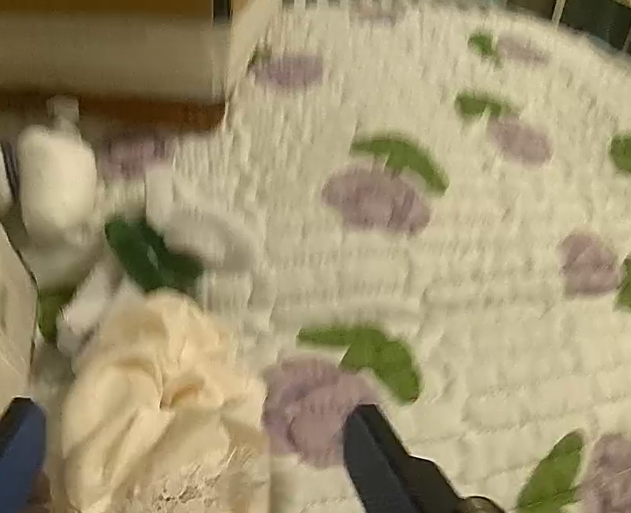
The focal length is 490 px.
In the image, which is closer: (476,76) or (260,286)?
(260,286)

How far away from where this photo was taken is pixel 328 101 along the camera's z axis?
0.267 m

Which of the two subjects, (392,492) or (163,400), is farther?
(163,400)

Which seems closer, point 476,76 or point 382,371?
point 382,371

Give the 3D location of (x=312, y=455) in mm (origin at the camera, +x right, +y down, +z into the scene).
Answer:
(1, 62, 145)

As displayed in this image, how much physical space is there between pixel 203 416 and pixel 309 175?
0.141 meters

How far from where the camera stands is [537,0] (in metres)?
1.743

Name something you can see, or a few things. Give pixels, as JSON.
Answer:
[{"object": "white band", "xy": [64, 52]}]

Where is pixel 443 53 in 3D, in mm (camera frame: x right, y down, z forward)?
(95, -139, 318)

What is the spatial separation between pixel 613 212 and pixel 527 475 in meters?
0.169

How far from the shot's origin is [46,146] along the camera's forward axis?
181mm

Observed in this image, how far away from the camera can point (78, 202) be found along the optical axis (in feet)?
0.606

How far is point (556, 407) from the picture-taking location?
17.1 cm

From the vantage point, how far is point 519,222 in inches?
9.09

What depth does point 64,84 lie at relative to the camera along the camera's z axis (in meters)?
0.211

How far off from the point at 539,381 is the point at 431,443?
0.057m

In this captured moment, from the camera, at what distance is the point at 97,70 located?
0.673 feet

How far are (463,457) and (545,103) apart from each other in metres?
0.247
